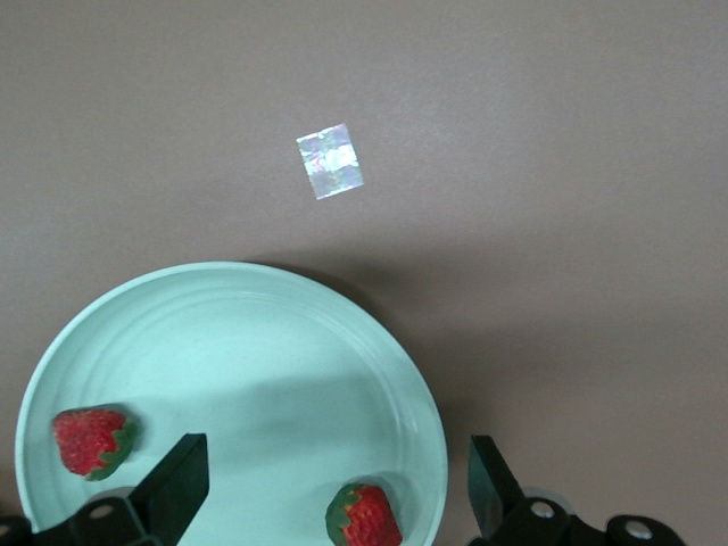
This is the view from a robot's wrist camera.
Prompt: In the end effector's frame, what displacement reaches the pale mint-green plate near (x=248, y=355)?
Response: 0.049 m left, 0.019 m up, 0.055 m forward.

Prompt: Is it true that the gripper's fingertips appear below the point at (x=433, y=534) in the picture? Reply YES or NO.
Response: NO.

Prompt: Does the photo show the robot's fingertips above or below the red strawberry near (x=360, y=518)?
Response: Above.

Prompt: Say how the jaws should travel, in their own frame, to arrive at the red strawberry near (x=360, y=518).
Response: 0.007 m right, 0.053 m down, 0.035 m forward.

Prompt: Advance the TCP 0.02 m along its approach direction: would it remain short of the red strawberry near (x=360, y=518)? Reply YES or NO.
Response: YES.

